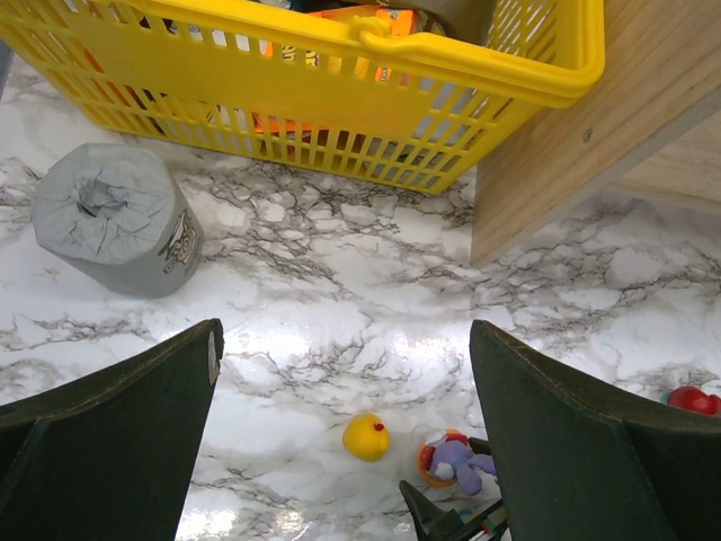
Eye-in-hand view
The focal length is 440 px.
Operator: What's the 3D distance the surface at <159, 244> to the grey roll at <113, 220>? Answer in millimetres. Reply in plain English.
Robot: It's about 37 millimeters.
